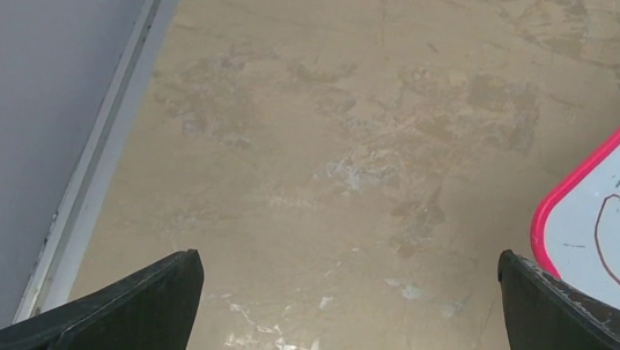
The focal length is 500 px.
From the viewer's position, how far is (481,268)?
0.417 m

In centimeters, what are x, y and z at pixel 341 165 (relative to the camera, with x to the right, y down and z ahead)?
(3.1, -0.9, 46.9)

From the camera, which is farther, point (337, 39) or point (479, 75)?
point (337, 39)

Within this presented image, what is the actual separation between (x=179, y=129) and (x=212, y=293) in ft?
0.542

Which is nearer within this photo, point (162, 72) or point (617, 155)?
point (617, 155)

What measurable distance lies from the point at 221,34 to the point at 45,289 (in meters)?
0.297

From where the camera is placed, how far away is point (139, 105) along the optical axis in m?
0.517

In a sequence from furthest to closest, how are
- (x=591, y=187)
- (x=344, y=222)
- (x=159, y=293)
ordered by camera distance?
1. (x=344, y=222)
2. (x=591, y=187)
3. (x=159, y=293)

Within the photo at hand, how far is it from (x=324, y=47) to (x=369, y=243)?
0.215m

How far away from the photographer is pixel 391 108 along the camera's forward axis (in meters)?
0.488

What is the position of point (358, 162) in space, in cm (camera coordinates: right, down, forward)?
(4.6, -1.2, 46.9)

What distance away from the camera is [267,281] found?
0.434 m

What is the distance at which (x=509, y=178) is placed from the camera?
0.447m

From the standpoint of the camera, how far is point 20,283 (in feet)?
1.596

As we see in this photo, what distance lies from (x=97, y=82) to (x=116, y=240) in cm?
18.8

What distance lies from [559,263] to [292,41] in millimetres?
369

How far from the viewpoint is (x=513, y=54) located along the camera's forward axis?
1.639 ft

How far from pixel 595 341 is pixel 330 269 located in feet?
1.173

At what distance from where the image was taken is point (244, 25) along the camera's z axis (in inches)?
21.47

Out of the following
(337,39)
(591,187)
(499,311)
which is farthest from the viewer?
(337,39)

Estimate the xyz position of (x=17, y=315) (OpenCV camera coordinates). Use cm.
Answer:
(-25.9, 12.6, 47.6)

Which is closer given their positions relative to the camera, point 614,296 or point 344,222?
point 614,296

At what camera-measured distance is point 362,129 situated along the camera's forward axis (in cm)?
48.1
